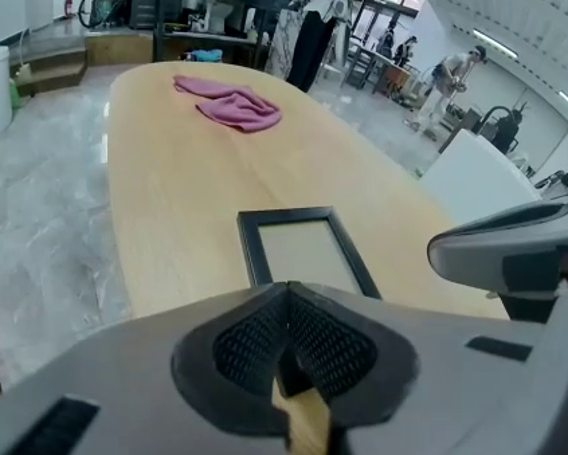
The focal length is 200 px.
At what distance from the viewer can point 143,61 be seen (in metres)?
1.276

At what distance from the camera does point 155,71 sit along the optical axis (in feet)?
1.093

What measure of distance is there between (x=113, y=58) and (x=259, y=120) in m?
2.153

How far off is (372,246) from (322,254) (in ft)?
0.246

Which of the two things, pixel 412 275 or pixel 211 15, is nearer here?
pixel 412 275

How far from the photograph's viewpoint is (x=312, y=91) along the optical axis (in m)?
2.019

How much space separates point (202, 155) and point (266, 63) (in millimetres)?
2587

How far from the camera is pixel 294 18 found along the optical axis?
4.656 ft

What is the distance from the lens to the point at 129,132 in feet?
0.695

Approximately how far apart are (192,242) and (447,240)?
7.27 inches

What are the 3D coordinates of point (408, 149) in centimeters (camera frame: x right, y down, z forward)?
(135.9, -79.0, 187.0)

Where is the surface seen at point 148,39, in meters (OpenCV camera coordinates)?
(-1.279, -1.654, 1.139)

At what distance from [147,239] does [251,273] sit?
9.3 centimetres

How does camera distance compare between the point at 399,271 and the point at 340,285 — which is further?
the point at 399,271

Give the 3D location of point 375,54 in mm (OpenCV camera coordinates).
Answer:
(1672, -2994, 2588)

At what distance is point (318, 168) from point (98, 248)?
677mm

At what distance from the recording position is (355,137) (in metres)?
0.411

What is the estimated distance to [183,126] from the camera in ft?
0.827

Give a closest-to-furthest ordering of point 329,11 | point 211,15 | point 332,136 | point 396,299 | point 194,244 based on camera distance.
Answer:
1. point 194,244
2. point 396,299
3. point 332,136
4. point 329,11
5. point 211,15

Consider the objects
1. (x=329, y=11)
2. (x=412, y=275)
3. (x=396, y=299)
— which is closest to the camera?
(x=396, y=299)

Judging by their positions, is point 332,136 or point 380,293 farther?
point 332,136

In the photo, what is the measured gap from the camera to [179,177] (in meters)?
0.201

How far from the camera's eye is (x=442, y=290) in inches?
8.63
